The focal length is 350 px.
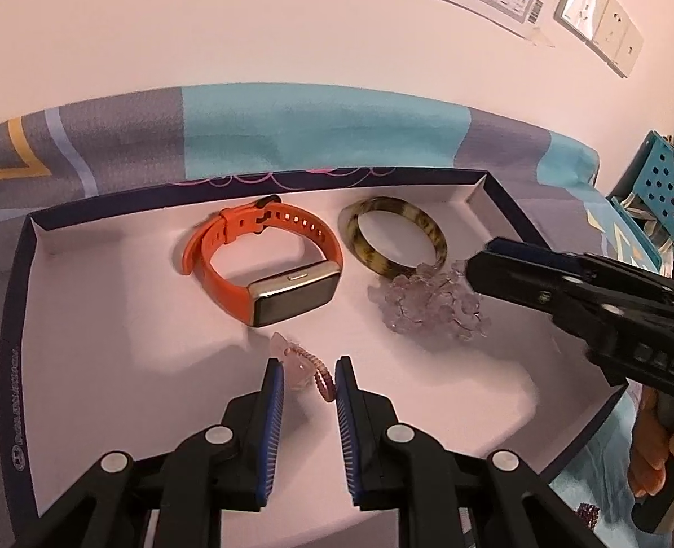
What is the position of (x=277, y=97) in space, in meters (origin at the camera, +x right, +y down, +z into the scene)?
(-0.039, -0.121, 0.213)

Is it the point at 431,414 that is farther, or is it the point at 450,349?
the point at 450,349

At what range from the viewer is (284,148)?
0.24 m

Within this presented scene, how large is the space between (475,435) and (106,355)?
171mm

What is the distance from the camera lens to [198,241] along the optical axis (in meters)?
0.15

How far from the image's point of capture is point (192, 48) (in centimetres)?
17.3

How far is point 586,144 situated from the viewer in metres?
0.44

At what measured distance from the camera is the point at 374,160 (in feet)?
0.92

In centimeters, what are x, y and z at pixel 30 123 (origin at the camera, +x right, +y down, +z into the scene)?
(-18.9, -9.7, 13.7)

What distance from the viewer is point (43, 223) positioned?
0.401 ft

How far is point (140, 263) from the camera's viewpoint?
149 millimetres

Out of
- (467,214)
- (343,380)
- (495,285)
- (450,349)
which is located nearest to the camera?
(343,380)

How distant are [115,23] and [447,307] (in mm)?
253

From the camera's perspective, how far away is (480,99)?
11.79 inches

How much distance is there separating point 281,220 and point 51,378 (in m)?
0.14

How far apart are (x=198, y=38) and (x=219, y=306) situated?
0.554 ft

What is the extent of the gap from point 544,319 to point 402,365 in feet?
0.41

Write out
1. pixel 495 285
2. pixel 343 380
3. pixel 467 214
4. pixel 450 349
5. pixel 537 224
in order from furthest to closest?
pixel 537 224, pixel 467 214, pixel 450 349, pixel 495 285, pixel 343 380

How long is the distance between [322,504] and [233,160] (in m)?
0.22

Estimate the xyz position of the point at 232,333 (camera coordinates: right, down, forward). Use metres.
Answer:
(-0.045, 0.026, 0.143)

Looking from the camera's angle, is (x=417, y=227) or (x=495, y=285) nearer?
(x=495, y=285)

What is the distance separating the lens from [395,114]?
0.26 meters

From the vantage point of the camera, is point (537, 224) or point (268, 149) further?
point (537, 224)
